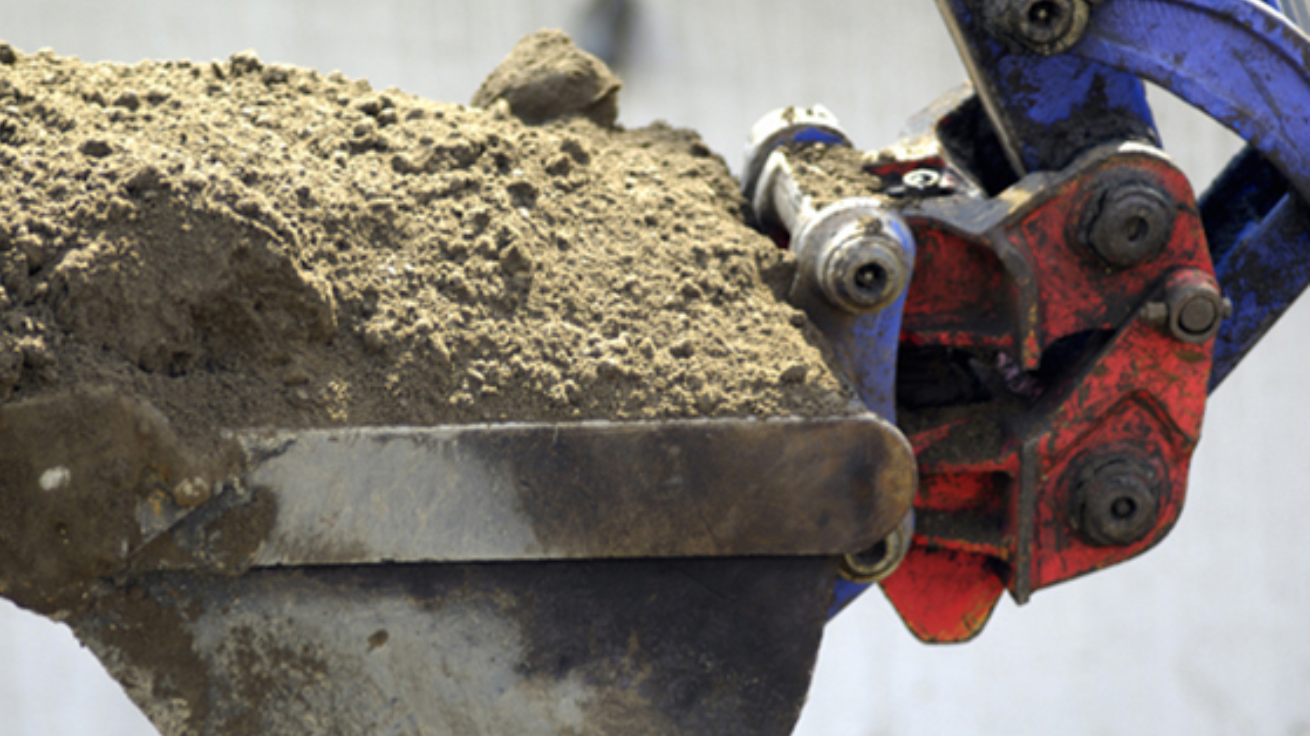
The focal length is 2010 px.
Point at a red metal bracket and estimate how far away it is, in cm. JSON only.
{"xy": [1051, 380], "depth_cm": 127.0}
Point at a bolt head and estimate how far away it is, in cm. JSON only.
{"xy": [1034, 10], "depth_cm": 118.6}
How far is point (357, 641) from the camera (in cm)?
111.5
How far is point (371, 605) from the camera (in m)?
1.11
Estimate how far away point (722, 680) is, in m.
1.15
